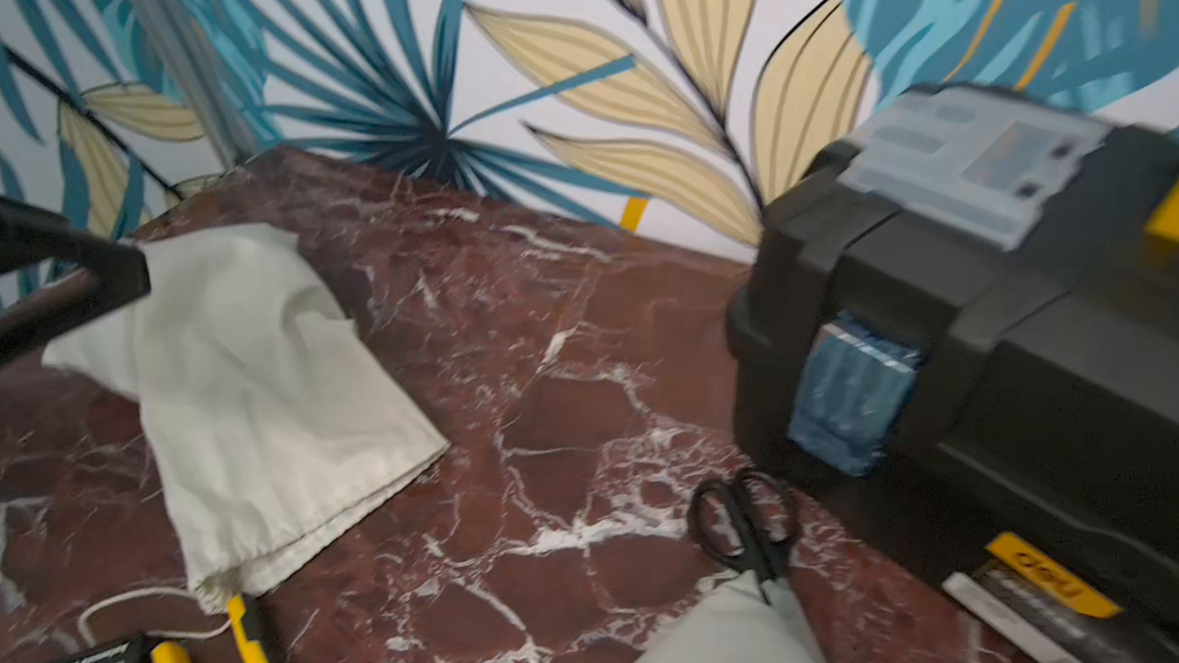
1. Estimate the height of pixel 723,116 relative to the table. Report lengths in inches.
4.4 in
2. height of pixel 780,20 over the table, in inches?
7.1 in
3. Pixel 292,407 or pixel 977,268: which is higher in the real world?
pixel 977,268
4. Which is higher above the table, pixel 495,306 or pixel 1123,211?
pixel 1123,211
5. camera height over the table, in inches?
12.6 in
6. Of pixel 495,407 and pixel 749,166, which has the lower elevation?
pixel 495,407
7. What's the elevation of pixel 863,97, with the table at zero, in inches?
5.5 in
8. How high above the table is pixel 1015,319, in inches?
6.9 in
